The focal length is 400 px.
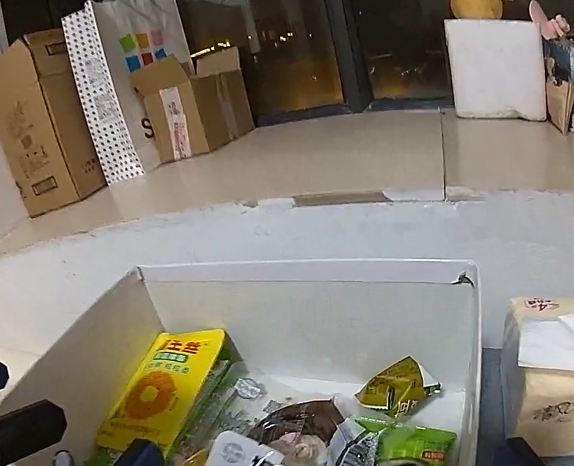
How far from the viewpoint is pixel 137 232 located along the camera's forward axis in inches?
17.90

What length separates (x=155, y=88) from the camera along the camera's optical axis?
0.704 m

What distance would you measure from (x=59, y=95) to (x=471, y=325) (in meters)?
0.794

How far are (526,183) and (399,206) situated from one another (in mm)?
120

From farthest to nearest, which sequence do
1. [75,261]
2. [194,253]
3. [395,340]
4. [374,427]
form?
1. [75,261]
2. [194,253]
3. [395,340]
4. [374,427]

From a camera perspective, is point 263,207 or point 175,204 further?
point 175,204

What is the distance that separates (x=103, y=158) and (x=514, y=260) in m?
0.748

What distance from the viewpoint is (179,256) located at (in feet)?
1.460

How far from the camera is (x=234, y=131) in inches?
32.22

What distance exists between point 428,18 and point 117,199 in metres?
0.685

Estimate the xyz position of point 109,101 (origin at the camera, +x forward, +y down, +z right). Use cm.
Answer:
(70.3, -27.8, -34.8)

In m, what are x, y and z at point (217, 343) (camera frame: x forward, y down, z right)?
(0.312, 0.089, -0.059)

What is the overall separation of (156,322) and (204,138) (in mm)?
459

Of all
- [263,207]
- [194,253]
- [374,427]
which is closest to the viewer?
[374,427]

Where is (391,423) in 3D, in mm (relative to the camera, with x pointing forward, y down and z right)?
(231, 124, 69)

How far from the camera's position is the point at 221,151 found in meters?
0.726

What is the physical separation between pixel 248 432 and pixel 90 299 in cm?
39.7

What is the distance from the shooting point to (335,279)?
0.261m

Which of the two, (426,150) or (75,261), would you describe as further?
(75,261)

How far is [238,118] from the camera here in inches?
32.82

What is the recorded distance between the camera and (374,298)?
0.254 metres

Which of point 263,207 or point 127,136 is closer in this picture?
point 263,207

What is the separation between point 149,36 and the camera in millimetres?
760
